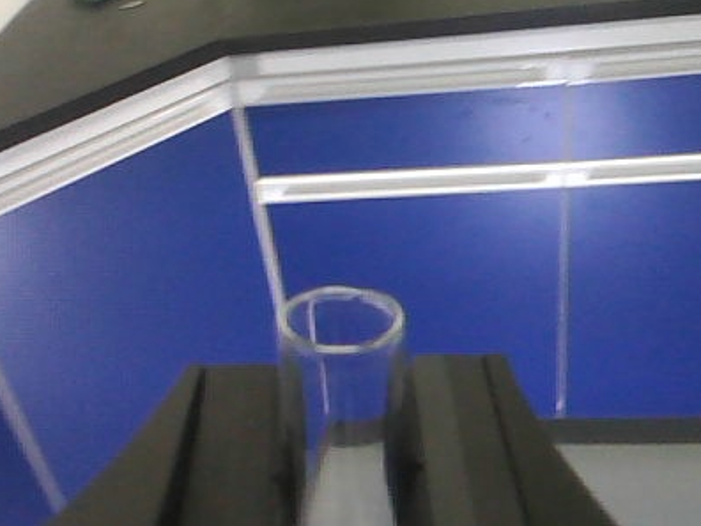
Q1. Range to point (512, 183)?
A1. Judging by eye, point (512, 183) is 1081 millimetres from the camera.

Q2. Range to point (280, 62)?
A2. Judging by eye, point (280, 62) is 982 millimetres from the camera.

Q3. Range to point (521, 156)?
A3. Judging by eye, point (521, 156) is 1057 millimetres from the camera.

Q4. Range to point (588, 303)?
A4. Judging by eye, point (588, 303) is 1203 millimetres from the camera.

Q5. Range to point (698, 436)?
A5. Judging by eye, point (698, 436) is 1429 millimetres from the camera.

Q6. Range to point (629, 248)?
A6. Judging by eye, point (629, 248) is 1134 millimetres from the camera.

Q7. What is the distance between point (588, 303) and point (521, 156), measured point to point?
A7. The distance of point (588, 303) from point (521, 156) is about 263 millimetres.

Q8. Need depth of point (462, 505) from the camera.
A8. The distance from the camera to point (462, 505) is 84 millimetres.

